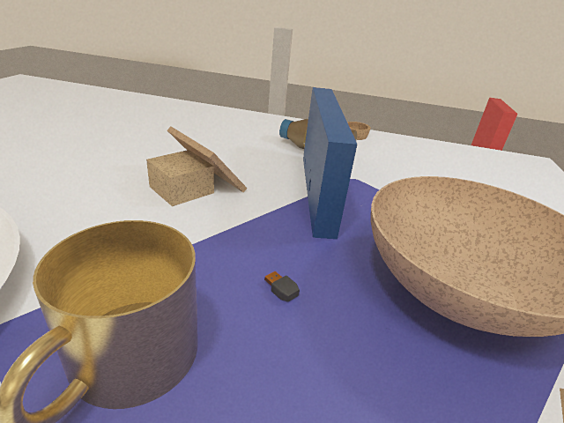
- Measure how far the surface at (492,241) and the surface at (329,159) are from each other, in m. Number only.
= 0.185
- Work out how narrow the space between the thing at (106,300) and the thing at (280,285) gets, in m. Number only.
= 0.070
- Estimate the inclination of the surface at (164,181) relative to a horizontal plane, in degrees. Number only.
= 90
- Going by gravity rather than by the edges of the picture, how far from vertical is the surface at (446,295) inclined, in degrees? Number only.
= 14
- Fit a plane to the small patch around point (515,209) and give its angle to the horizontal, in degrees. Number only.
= 71
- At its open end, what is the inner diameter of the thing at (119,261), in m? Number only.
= 0.082
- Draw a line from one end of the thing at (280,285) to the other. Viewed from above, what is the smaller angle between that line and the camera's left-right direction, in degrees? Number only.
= 48
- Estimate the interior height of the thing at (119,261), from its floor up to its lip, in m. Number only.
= 0.075
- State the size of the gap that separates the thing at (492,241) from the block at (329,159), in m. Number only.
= 0.028
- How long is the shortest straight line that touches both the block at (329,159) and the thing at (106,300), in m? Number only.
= 0.156
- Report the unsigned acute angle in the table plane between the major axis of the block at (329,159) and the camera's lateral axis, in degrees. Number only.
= 90
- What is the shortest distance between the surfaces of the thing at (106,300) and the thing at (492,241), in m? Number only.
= 0.139
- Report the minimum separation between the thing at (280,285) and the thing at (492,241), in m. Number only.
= 0.072
